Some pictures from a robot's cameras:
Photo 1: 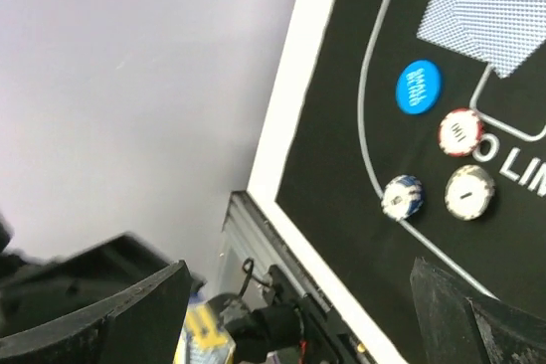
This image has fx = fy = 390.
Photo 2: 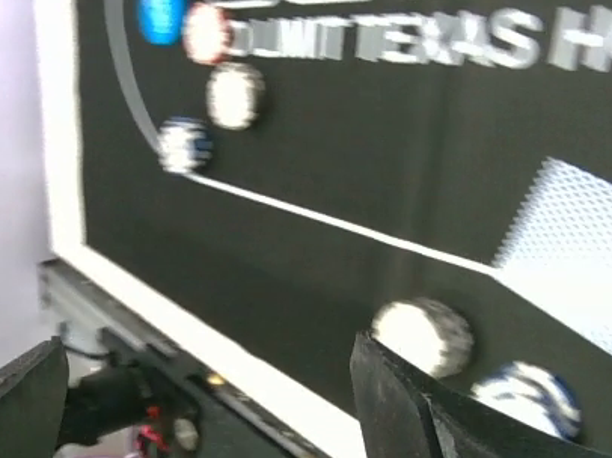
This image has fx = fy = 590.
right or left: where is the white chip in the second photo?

Left

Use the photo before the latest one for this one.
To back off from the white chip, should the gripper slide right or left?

Left

